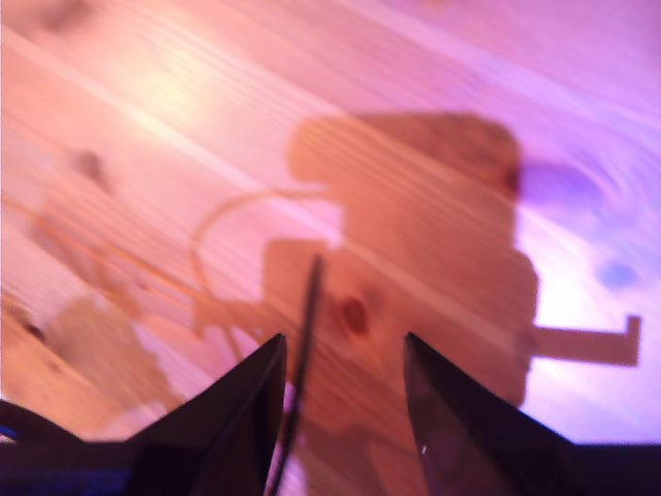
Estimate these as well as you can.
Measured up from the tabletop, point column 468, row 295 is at 0.0 centimetres.
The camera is 20.1 centimetres above the tabletop.
